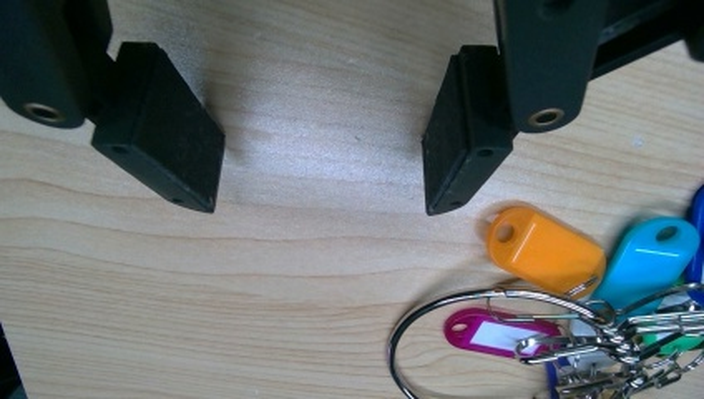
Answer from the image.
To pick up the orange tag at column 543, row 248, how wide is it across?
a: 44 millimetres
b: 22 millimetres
b: 22 millimetres

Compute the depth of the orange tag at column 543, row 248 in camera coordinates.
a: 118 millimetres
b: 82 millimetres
a: 118 millimetres

